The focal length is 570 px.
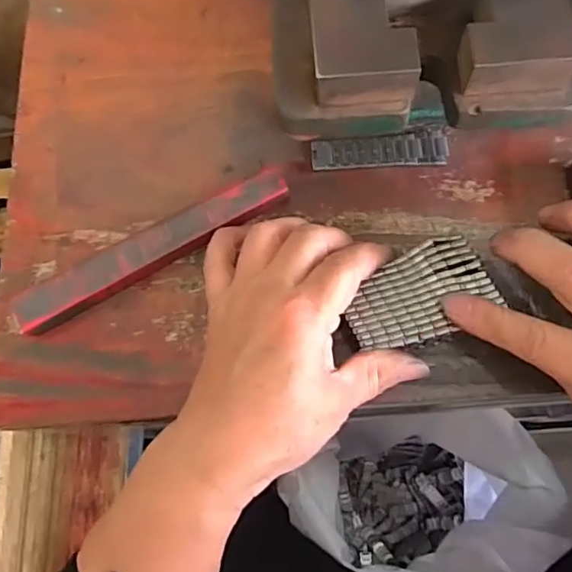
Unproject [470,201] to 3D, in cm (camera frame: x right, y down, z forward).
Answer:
(10.0, -4.6, 30.8)

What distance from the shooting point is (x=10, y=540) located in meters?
0.42

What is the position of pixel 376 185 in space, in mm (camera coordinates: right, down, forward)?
(50, -56, 313)

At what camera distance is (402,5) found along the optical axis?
234mm

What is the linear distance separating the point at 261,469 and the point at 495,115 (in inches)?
6.82

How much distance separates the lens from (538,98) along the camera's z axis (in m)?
0.23

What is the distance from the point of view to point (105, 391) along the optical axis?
0.29m

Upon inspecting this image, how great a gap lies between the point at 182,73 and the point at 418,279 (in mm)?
188

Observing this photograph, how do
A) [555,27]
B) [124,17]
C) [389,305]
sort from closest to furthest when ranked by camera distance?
[555,27], [389,305], [124,17]

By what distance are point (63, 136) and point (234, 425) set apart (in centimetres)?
20.7

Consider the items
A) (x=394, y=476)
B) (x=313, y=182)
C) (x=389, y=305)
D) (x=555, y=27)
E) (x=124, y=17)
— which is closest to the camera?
(x=555, y=27)

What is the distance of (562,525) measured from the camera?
0.60 meters

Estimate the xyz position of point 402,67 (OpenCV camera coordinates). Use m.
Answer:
(0.045, -0.084, 0.216)

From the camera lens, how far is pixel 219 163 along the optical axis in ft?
1.06

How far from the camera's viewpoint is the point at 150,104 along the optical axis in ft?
1.10

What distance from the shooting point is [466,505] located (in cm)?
89.5

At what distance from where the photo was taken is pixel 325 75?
21.7 cm

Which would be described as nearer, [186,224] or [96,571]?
[96,571]

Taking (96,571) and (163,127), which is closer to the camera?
(96,571)

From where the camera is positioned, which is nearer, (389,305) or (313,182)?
(389,305)

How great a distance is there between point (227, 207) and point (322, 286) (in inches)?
3.25

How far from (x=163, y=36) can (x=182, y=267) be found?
0.496 ft

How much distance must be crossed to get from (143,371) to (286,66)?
0.537ft
